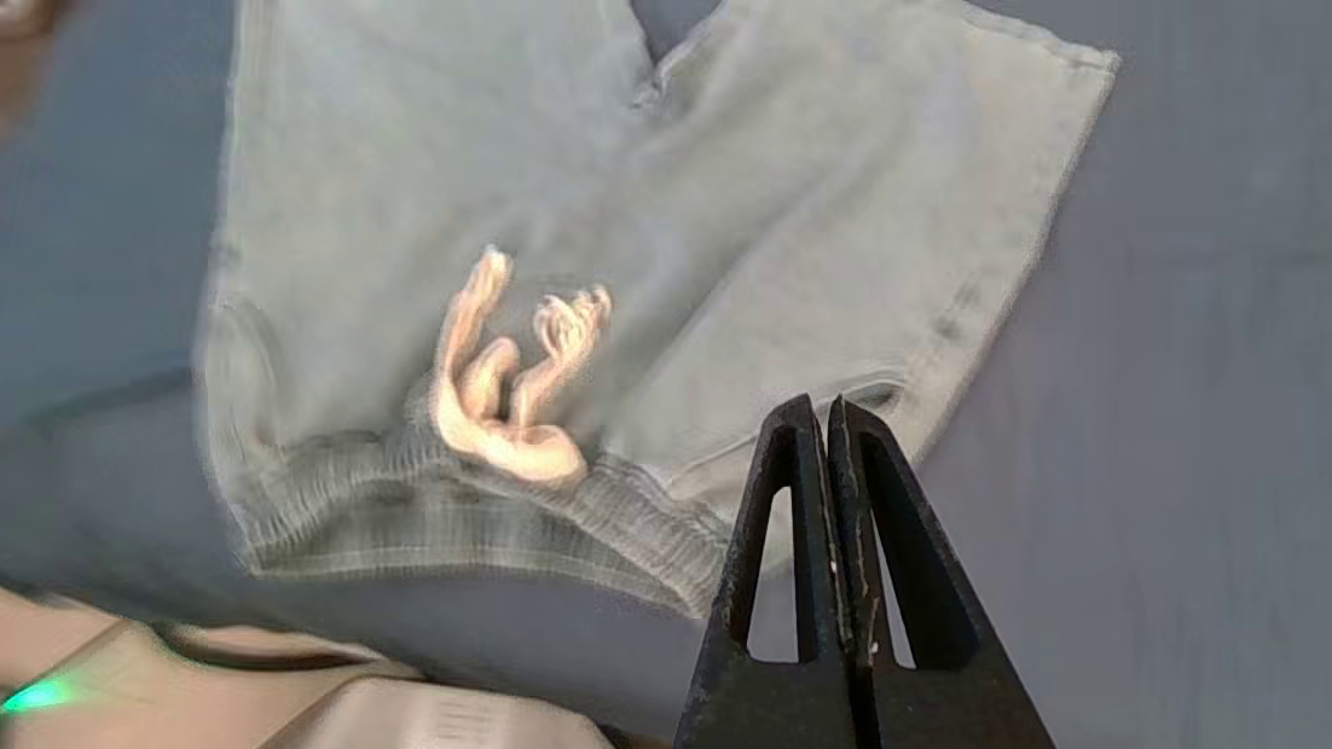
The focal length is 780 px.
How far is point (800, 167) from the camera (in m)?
0.486
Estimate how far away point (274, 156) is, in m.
0.542
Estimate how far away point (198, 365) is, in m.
0.496
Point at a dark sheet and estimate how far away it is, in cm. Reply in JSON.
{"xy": [1225, 469], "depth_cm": 40.0}
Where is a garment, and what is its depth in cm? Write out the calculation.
Pixel: (794, 185)
Opposite edges: (207, 307), (1007, 307)
Apparent size = 1007 - 207 = 800 px
Real size ≈ 51.0 cm
Distance = focal length × real size / apparent size = 780 × 51.0 / 800 = 49.7 cm
